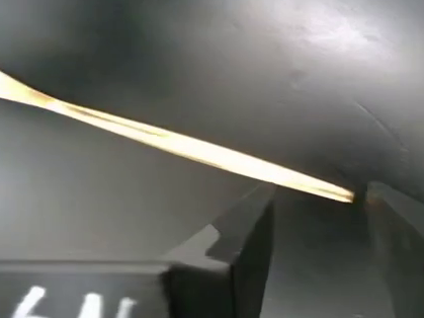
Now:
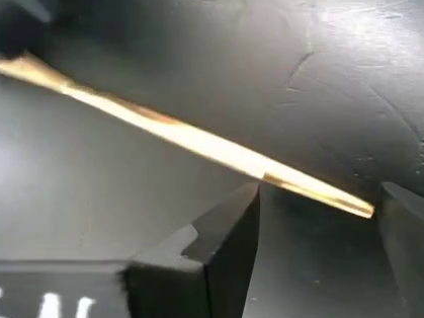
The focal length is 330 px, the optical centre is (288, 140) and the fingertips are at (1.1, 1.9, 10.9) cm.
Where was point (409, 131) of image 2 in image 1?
[390, 136]
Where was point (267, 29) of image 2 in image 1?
[260, 51]
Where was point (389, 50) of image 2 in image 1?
[370, 68]
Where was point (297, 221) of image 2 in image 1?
[293, 215]
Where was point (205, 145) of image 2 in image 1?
[204, 152]
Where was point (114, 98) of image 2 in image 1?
[106, 115]
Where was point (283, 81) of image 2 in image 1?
[274, 96]
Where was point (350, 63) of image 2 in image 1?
[336, 80]
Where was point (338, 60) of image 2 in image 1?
[325, 77]
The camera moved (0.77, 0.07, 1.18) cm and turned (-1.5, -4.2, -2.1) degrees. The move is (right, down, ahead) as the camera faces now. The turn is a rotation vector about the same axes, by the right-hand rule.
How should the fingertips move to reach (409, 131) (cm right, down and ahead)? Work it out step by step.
In image 1: (390, 136)
Lens distortion: small
Corrected for the turn = (390, 136) rotated by (1.5, 4.2, 2.1) degrees = (417, 131)
Parallax in x = 417 - 409 = 8 px, too small to triangulate
Depth ≈ 10.9 cm
Right of the camera = (x - centre x) · depth / focal length = (409 - 288) · 10.9 / 330 = 4.0 cm
Down from the camera = (y - centre y) · depth / focal length = (131 - 140) · 10.9 / 330 = -0.3 cm
From the fingertips = (right, down, depth) - fingertips = (4.0, -0.3, 10.9) - (1.1, 1.9, 10.9) = (2.9, -2.2, 0.0) cm
Is that point where the fingertips would close? no
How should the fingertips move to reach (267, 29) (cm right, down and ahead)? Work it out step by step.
In image 1: (260, 51)
Lens distortion: small
Corrected for the turn = (260, 51) rotated by (1.5, 4.2, 2.1) degrees = (288, 41)
Parallax in x = 288 - 267 = 21 px
Pixels from centre = 288 - 288 = 0 px
Depth = (focal length · move right - pixels from centre · move ahead) / parallax = (330 · 0.77 - 0 · 1.18) / 21 = (254.1 - 0) / 21 = 254.1 / 21 = 12.1 cm
Right of the camera = (x - centre x) · depth / focal length = (267 - 288) · 12.1 / 330 = -0.8 cm
Down from the camera = (y - centre y) · depth / focal length = (29 - 140) · 12.1 / 330 = -4.1 cm
From the fingertips = (right, down, depth) - fingertips = (-0.8, -4.1, 12.1) - (1.1, 1.9, 10.9) = (-1.9, -6.0, 1.2) cm
Is that point where the fingertips would close? no
